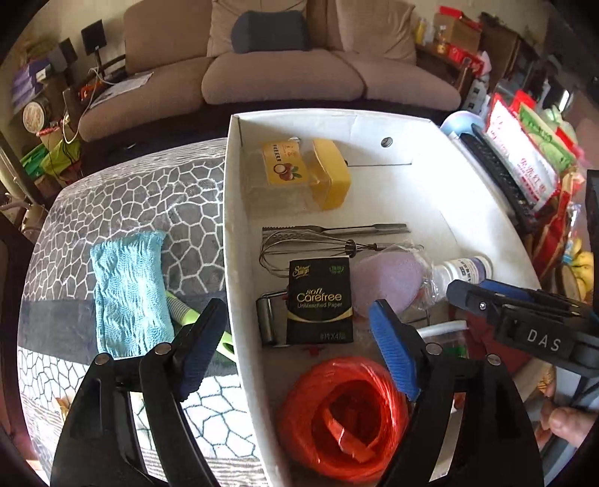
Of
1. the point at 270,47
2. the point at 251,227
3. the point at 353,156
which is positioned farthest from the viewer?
the point at 270,47

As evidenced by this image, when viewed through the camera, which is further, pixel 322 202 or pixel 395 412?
pixel 322 202

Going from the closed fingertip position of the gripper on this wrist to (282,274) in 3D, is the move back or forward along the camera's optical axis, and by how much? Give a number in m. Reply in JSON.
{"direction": "forward", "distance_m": 0.113}

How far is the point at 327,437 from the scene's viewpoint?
3.95 inches

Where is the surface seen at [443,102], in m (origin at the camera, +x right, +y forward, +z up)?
(0.721, 0.822, 0.688)

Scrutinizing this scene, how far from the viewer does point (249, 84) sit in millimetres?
677

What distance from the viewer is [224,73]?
663 millimetres

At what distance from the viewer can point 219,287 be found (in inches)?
9.61

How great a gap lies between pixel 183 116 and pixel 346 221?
2.566 ft

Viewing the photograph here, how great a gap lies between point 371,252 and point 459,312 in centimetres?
12.8

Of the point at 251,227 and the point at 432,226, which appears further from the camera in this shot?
the point at 432,226

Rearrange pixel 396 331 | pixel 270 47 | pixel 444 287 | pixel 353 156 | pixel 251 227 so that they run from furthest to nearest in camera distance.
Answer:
pixel 270 47 > pixel 353 156 > pixel 251 227 > pixel 444 287 > pixel 396 331

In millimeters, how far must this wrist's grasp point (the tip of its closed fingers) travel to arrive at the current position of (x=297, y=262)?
65

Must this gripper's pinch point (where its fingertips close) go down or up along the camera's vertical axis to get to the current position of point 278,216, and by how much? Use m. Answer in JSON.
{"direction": "up", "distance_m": 0.066}

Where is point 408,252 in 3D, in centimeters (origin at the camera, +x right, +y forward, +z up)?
(11.6, 22.3, -1.2)

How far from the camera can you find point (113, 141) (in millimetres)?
667

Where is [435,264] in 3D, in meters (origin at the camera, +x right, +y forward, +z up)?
(0.183, 0.268, -0.030)

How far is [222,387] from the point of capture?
0.187 meters

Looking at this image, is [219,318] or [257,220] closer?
[219,318]

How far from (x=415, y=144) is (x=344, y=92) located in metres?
0.587

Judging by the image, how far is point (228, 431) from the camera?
0.529 ft

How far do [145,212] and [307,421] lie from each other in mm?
338

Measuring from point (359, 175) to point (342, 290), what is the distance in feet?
0.750

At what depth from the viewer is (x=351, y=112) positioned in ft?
0.900

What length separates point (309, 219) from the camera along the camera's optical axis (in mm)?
291

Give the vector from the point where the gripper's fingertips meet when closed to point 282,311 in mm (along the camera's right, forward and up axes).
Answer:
(-15, 87, -33)

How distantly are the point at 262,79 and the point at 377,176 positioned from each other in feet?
2.077
